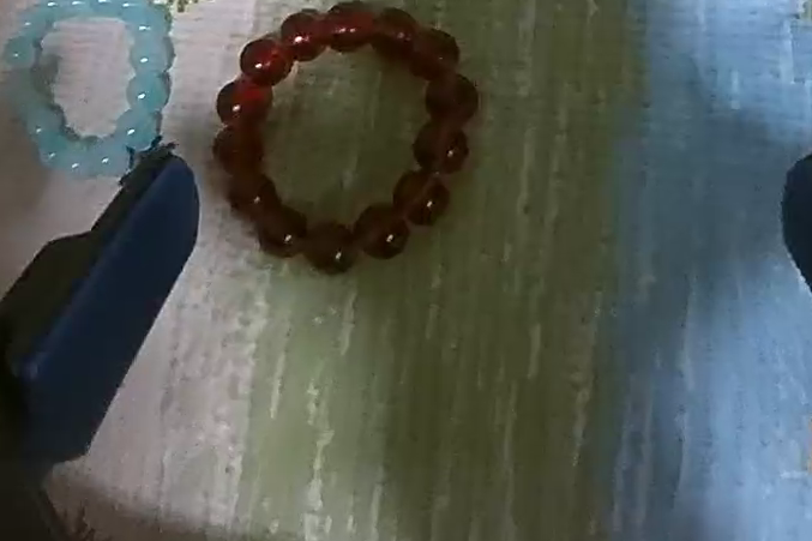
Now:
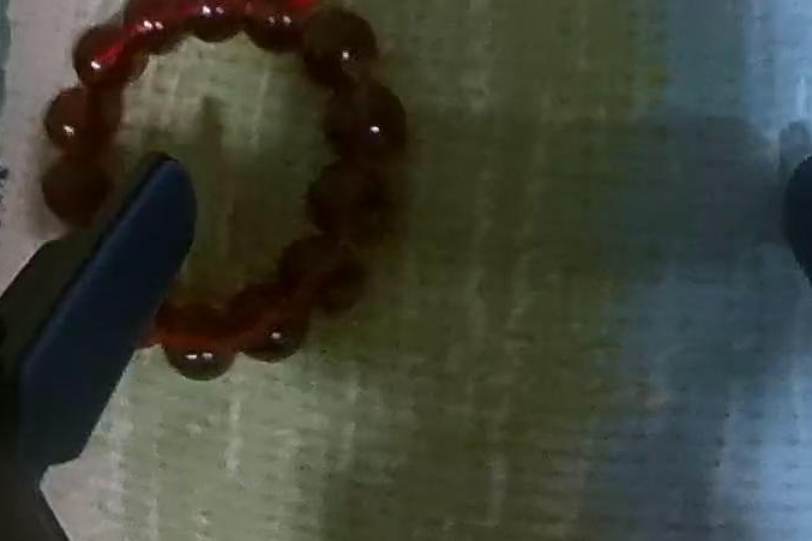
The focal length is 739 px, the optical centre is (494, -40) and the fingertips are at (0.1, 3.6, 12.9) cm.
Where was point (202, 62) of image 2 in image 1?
[334, 66]
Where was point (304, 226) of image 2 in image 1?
[409, 164]
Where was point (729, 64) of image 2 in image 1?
[686, 62]
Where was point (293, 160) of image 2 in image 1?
[401, 124]
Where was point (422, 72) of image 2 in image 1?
[489, 69]
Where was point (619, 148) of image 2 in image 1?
[614, 114]
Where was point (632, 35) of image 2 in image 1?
[622, 44]
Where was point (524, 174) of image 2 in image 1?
[553, 131]
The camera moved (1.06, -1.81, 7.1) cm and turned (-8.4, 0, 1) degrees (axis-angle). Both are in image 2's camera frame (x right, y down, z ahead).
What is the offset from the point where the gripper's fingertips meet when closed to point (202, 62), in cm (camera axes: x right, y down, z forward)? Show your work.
Same point in image 1: (334, 66)
Lens distortion: too large to triangulate
Estimated depth ≈ 12.7 cm
Right of the camera ≈ -5.4 cm
Down from the camera ≈ 1.9 cm
Offset = (right, down, depth) − fingertips = (-5.4, 1.9, 12.7) − (0.1, 3.6, 12.9) = (-5.5, -1.7, -0.2) cm
Is that point where the fingertips would close? no
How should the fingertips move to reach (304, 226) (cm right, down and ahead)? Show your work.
Same point in image 1: (409, 164)
Lens distortion: noticeable, but triangulation still works here
Corrected for the turn = (409, 164) rotated by (8.4, 0, -1) degrees = (414, 53)
Shift in y = 53 − 226 = -173 px
Pixels from centre = 53 − (-40) = 93 px
Depth = (focal length × move down − pixels from centre × move ahead) ÷ shift = (739 × (-1.81) − 93 × 7.1) ÷ (-173) = (-1337.59 − 660.3) ÷ (-173) = -1997.89 ÷ (-173) = 11.5 cm
Right of the camera ≈ -3.2 cm
Down from the camera ≈ 4.5 cm
Offset = (right, down, depth) − fingertips = (-3.2, 4.5, 11.5) − (0.1, 3.6, 12.9) = (-3.3, 0.9, -1.4) cm
Is that point where the fingertips would close? maybe
